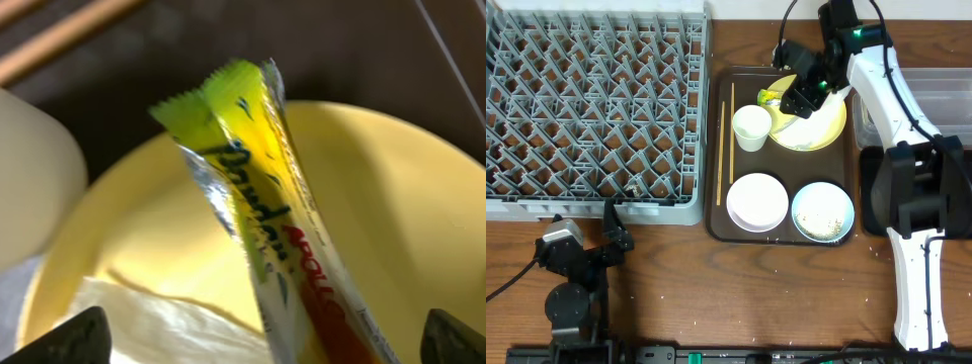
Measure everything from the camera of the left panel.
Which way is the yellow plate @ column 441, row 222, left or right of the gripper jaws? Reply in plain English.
Aligning the TCP with the yellow plate @ column 441, row 222 requires a shift to the right.
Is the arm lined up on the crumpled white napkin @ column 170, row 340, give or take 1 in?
Nope
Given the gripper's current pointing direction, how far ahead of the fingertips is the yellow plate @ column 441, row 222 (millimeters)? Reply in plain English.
The along-axis distance from the fingertips to the yellow plate @ column 441, row 222 works out to 54 mm.
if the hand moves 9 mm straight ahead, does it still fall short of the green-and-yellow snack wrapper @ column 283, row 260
Yep
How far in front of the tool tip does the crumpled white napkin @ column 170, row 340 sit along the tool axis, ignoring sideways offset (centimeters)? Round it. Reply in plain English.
Along the gripper's pointing direction, the crumpled white napkin @ column 170, row 340 lies ahead of the fingertips by 4 cm.
